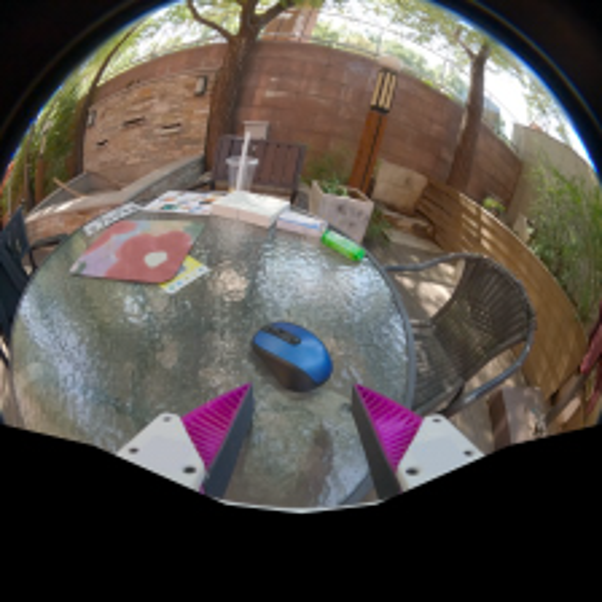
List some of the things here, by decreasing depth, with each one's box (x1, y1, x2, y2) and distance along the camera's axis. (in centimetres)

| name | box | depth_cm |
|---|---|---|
| white box | [242, 121, 269, 140] | 243.5 |
| stone planter | [309, 180, 374, 245] | 166.6 |
| brown wicker chair | [384, 253, 535, 417] | 66.1 |
| clear plastic cup | [226, 156, 258, 191] | 53.4 |
| white book | [145, 191, 218, 215] | 52.5 |
| white book | [212, 191, 290, 228] | 48.5 |
| white book | [277, 210, 328, 236] | 48.3 |
| floral mouse pad | [70, 220, 202, 282] | 34.3 |
| yellow paper | [161, 255, 210, 293] | 33.6 |
| blue computer mouse | [253, 322, 333, 392] | 22.9 |

